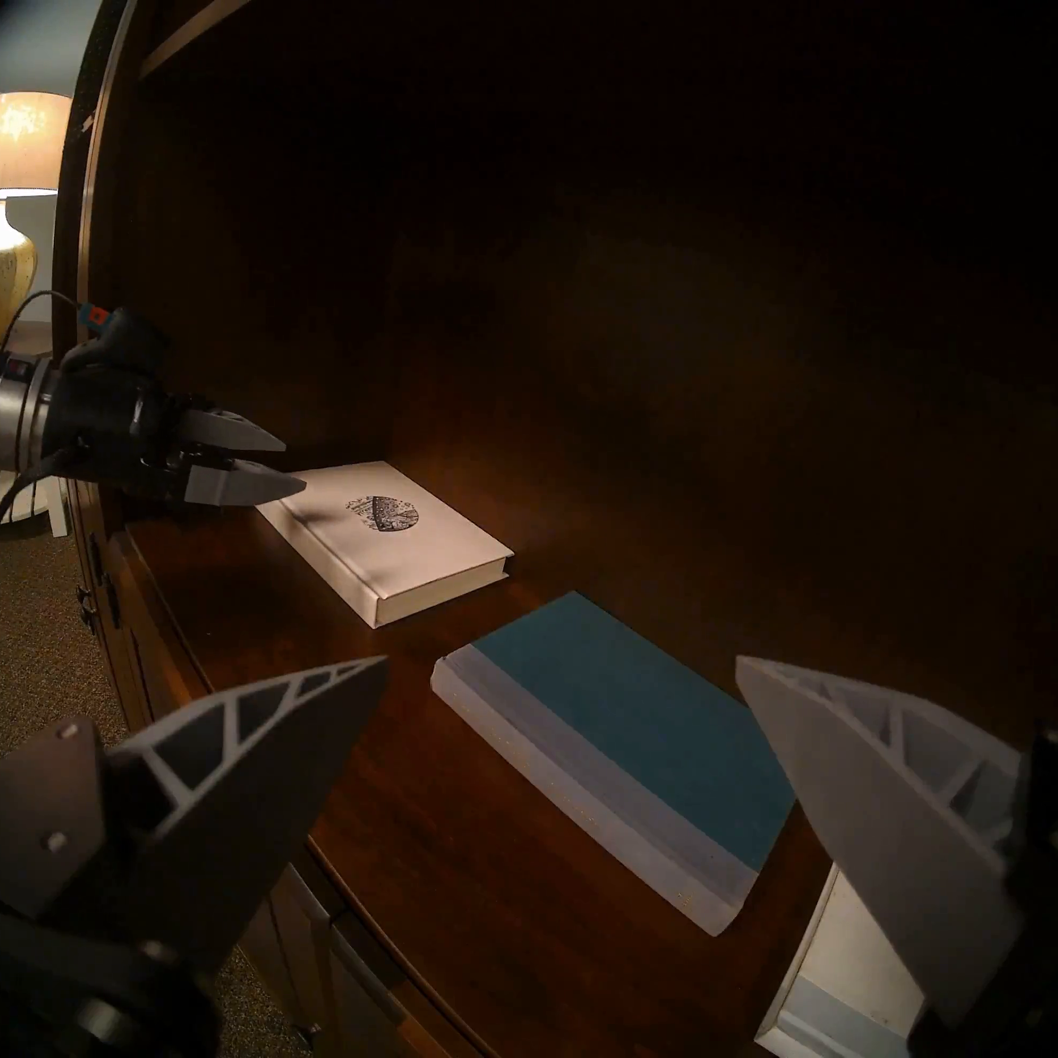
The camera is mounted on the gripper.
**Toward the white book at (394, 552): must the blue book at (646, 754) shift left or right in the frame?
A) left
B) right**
A

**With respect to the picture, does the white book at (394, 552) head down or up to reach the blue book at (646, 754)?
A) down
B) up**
A

